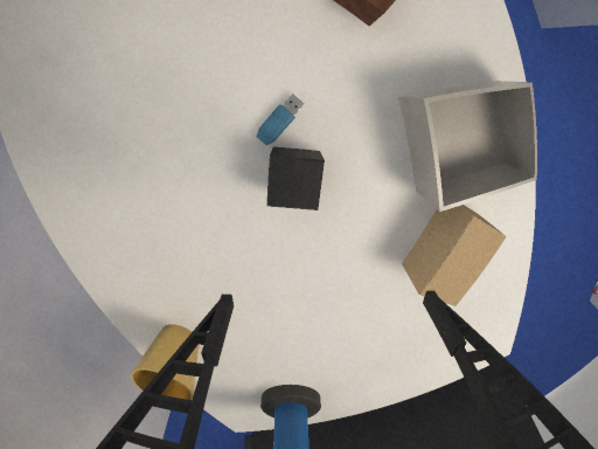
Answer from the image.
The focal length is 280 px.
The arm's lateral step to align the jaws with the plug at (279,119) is 2.9 centimeters to the left.
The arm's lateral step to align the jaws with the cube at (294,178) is 1.8 centimeters to the left.
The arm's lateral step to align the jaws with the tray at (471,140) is 13.5 centimeters to the right.
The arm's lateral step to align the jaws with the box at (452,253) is 10.7 centimeters to the right.
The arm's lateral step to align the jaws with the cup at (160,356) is 15.8 centimeters to the left.
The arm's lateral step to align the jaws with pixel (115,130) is 17.5 centimeters to the left.
